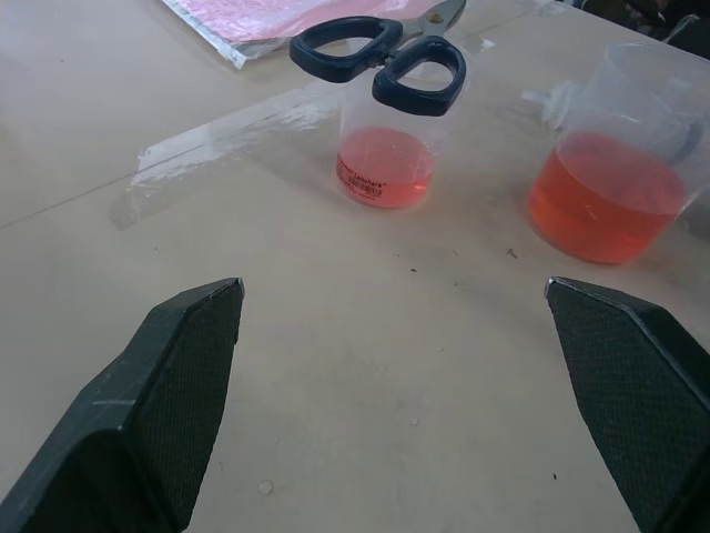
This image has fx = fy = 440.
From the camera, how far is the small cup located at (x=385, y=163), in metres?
0.260 metres
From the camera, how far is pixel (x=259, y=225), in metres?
0.246 metres
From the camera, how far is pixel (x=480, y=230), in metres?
0.277 metres
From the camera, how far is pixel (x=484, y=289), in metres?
0.242 metres
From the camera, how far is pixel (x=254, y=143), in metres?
0.298 metres
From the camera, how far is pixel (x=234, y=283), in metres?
0.097 metres
